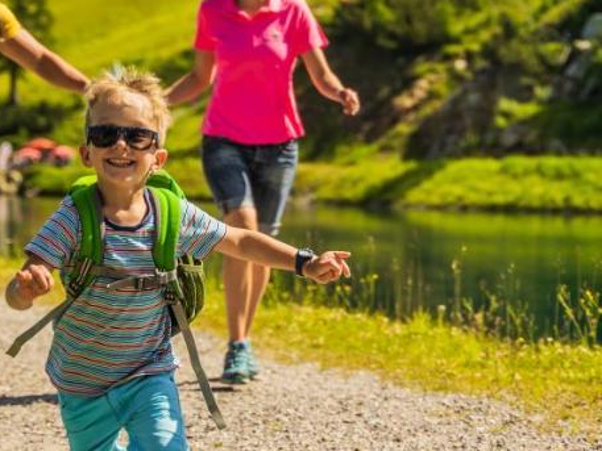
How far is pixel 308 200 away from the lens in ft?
188

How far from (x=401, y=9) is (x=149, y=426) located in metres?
68.0

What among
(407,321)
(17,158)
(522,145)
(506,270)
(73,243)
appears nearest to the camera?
(73,243)

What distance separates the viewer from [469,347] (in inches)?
571

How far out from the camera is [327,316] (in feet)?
55.4

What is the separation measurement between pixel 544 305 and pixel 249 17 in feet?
34.3

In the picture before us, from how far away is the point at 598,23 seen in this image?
6081 cm

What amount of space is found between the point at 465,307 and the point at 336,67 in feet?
184

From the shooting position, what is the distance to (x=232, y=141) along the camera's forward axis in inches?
469

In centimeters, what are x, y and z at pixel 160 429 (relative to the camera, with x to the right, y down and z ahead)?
(-58, 85, 630)

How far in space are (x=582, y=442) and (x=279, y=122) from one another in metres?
3.56

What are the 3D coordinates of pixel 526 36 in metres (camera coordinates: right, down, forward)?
(9.58, -8.08, 62.31)

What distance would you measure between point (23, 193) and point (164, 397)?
6270 cm

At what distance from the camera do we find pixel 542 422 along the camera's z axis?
36.2ft

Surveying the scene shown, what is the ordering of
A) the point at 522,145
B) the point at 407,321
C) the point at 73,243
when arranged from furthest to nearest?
1. the point at 522,145
2. the point at 407,321
3. the point at 73,243

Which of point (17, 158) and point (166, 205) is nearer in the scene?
point (166, 205)

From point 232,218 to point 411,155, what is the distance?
50487mm

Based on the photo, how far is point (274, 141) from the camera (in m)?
12.0

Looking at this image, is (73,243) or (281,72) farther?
(281,72)

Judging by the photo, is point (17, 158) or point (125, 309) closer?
point (125, 309)

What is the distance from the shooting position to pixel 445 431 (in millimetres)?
10674

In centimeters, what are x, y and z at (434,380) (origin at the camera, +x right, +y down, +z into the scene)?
(115, 134, 1279)

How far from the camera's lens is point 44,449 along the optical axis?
1007 centimetres
